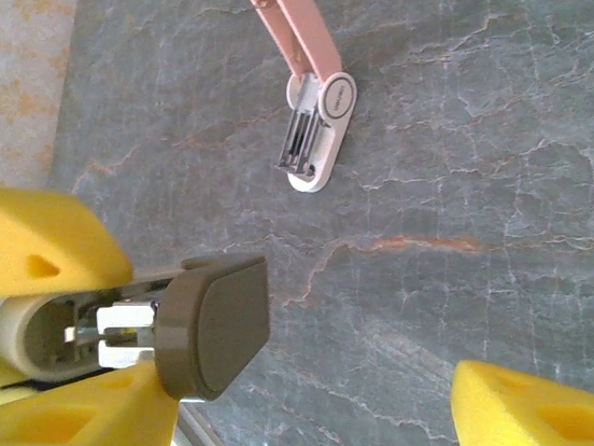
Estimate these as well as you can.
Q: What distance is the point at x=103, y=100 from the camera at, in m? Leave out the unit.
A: 0.46
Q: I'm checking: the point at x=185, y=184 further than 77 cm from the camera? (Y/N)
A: N.
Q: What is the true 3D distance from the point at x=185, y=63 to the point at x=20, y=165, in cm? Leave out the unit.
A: 42
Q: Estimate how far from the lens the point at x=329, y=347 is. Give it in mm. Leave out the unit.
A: 228
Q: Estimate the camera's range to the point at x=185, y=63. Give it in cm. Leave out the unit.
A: 34
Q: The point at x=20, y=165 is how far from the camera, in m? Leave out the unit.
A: 0.62
